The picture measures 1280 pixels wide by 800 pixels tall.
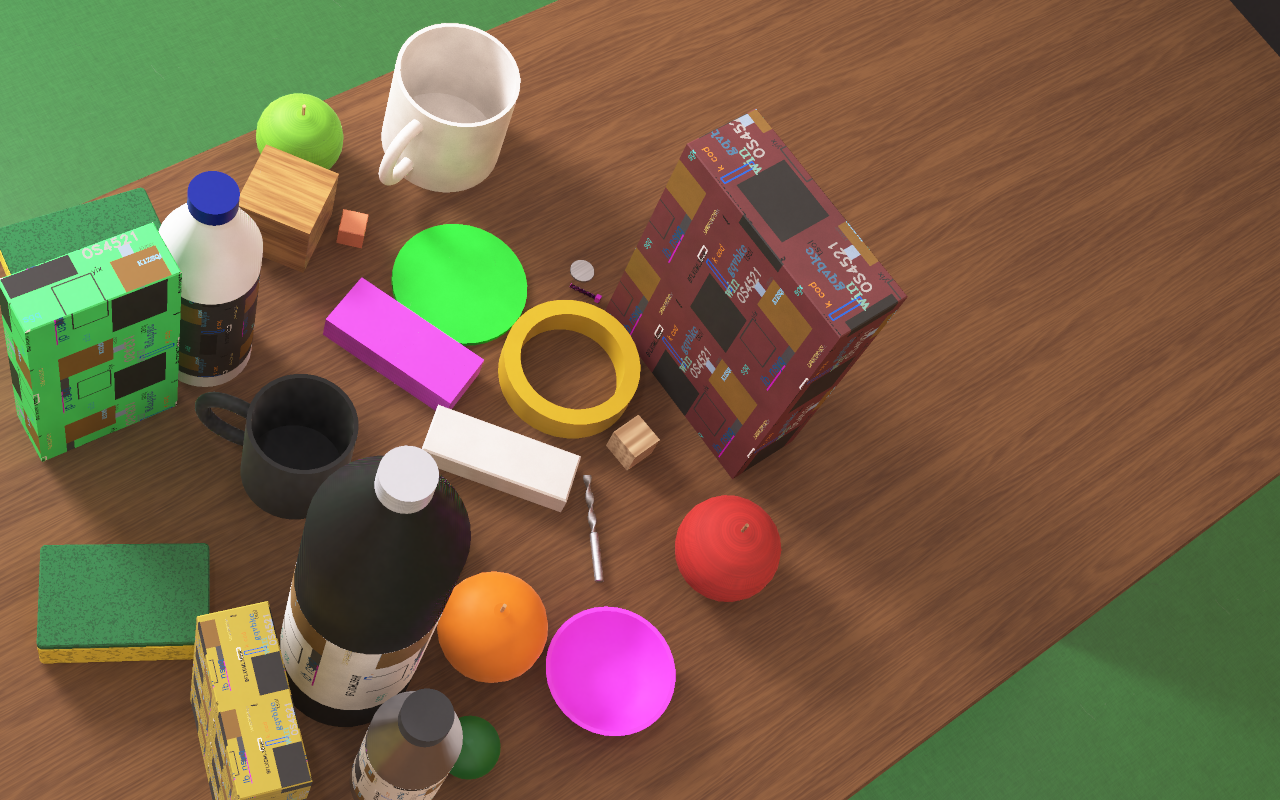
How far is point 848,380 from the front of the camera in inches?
51.63

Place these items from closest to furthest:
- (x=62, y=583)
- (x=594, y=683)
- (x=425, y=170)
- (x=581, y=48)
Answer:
(x=62, y=583) < (x=594, y=683) < (x=425, y=170) < (x=581, y=48)

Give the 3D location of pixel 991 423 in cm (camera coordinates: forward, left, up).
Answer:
(132.7, -27.0, -1.8)

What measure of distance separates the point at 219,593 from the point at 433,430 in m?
0.179

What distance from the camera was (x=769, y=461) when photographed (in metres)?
1.264

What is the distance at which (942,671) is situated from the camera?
4.022 ft

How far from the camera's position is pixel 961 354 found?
4.423ft

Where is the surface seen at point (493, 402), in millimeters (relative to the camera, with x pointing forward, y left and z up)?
(1228, 104, -2)

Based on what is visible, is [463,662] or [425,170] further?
[425,170]

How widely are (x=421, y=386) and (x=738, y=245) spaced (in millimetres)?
252

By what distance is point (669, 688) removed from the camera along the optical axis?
1143mm

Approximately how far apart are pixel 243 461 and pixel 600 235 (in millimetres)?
335

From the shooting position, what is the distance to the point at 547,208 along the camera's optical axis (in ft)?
4.298

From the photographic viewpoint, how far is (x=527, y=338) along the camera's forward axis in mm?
1249

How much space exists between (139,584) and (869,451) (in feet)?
1.750

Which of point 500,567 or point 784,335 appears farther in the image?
point 500,567

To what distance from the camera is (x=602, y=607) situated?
1.155 m
